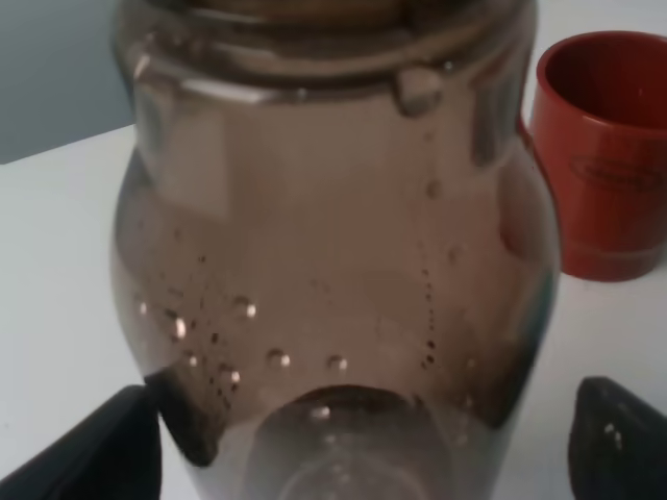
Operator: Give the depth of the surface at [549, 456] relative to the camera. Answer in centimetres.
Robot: 23.6 cm
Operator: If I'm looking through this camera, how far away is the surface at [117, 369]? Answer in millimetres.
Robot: 264 mm
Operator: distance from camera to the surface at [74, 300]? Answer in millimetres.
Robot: 292 mm
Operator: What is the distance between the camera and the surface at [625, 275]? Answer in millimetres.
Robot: 295 mm
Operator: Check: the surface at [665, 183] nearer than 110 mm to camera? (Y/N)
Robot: N
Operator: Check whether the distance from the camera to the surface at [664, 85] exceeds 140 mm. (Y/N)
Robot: Y
